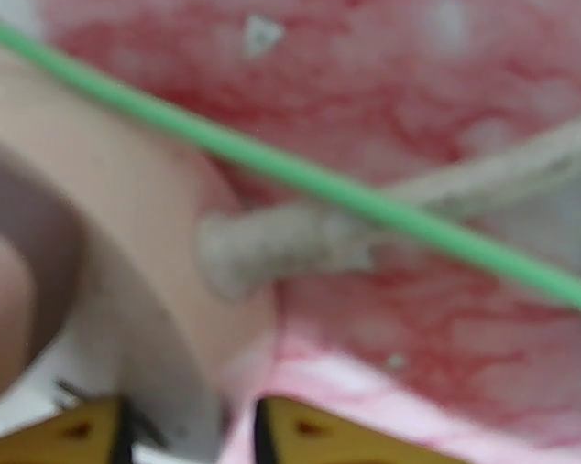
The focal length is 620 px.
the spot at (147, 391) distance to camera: 9 centimeters.
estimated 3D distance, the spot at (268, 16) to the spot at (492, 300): 6 centimeters.
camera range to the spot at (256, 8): 9 centimeters.
